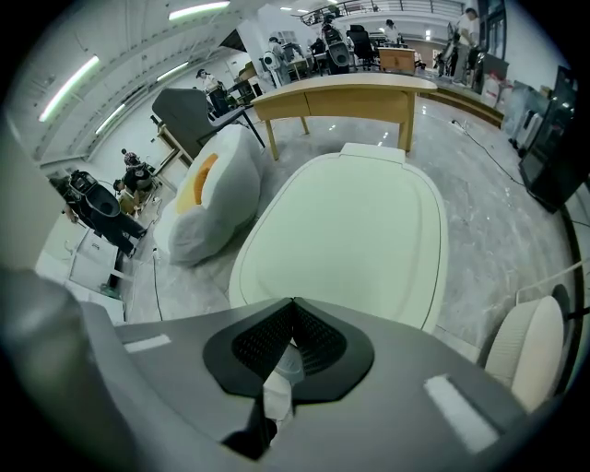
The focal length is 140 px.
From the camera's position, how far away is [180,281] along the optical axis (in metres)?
0.693

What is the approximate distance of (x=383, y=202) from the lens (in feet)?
0.456

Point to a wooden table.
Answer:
(341, 91)

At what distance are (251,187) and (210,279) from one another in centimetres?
51.1

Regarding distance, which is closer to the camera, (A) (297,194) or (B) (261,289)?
(B) (261,289)

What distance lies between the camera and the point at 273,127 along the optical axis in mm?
1445

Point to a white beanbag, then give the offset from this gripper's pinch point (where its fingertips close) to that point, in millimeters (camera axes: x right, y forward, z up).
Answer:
[206,188], offset (-305, 325, 203)

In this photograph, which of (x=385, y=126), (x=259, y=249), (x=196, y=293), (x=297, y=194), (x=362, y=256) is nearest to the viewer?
(x=362, y=256)

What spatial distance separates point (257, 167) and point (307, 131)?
0.830 meters

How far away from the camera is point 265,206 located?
77.2 centimetres

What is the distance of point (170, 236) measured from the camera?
0.451 meters

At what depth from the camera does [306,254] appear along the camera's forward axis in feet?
0.450

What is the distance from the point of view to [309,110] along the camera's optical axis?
51.1 centimetres

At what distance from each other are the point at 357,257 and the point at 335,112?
0.613 m

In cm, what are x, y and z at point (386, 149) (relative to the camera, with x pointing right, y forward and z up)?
(14.5, 17.8, 12.8)

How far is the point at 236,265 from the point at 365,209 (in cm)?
15.7

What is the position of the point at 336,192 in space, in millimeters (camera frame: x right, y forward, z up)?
(48, 155, 45)

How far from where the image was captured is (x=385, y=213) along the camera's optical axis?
13.5 cm

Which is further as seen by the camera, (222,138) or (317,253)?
(222,138)
